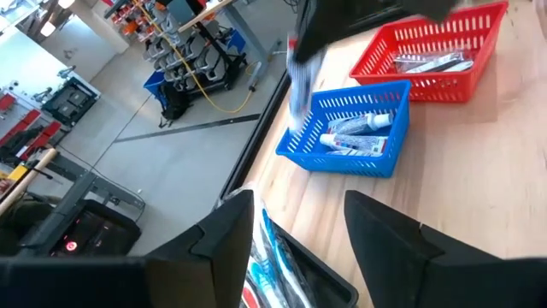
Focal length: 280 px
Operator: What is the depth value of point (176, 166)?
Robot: 273.8 centimetres
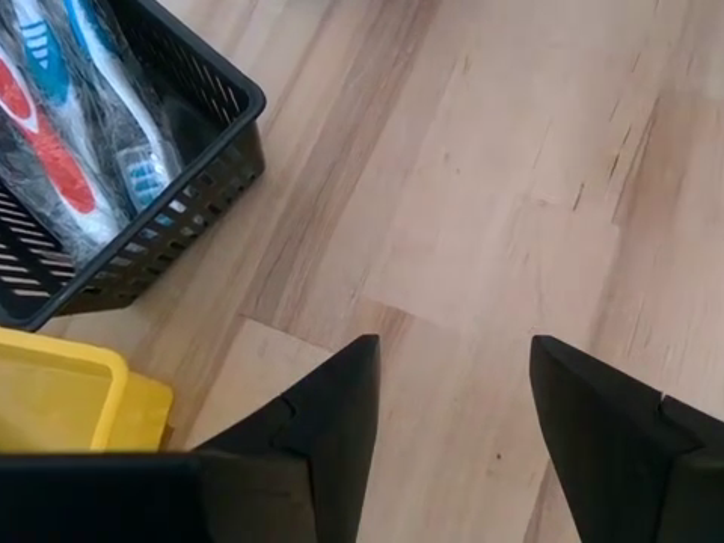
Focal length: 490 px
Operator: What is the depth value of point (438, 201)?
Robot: 21.0 centimetres
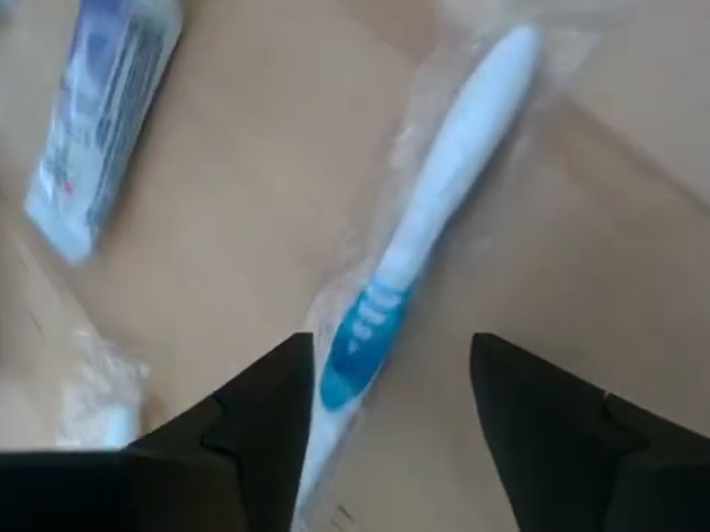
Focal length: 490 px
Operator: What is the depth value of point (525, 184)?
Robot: 10.9 centimetres
